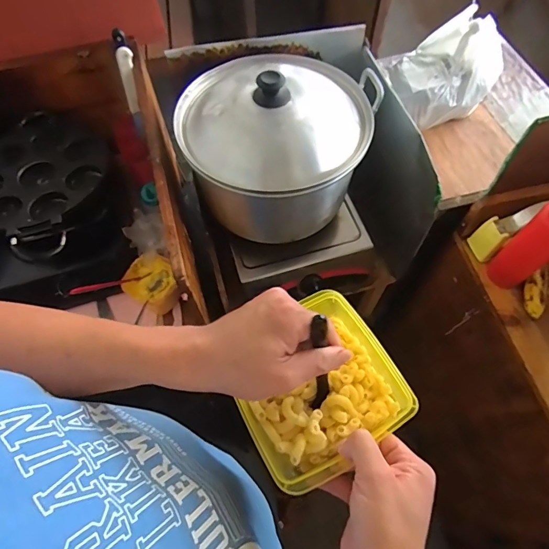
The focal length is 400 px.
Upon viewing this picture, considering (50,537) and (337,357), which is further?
(337,357)

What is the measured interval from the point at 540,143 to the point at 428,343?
566 mm

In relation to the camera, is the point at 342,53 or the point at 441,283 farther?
the point at 441,283

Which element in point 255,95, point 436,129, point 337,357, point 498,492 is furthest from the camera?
point 436,129

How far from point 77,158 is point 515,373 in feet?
3.013

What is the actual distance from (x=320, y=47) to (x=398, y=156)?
275mm

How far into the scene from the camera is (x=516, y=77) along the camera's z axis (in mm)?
1103

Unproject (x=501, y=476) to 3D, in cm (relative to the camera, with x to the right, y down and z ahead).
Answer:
(48.0, 42.7, 84.7)

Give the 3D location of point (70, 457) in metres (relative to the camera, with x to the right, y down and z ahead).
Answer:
(-0.129, 0.116, 0.253)

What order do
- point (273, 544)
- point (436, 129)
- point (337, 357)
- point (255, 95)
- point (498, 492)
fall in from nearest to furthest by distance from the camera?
point (337, 357) < point (273, 544) < point (255, 95) < point (498, 492) < point (436, 129)

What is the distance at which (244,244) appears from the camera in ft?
2.517

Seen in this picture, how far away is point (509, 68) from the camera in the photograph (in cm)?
111.3

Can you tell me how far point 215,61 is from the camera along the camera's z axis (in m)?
0.735

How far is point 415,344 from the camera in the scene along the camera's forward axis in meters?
1.077

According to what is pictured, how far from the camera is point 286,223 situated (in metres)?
0.708

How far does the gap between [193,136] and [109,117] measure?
403 millimetres

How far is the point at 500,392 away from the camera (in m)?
0.797

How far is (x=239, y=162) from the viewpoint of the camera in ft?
2.040

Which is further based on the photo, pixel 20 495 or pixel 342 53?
pixel 342 53

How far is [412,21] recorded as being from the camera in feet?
6.321

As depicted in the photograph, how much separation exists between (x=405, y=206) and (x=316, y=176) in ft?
0.698

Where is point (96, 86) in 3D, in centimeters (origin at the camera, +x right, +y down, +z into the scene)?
(-37.9, -40.0, 85.1)

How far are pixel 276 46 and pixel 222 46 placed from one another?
0.325 ft
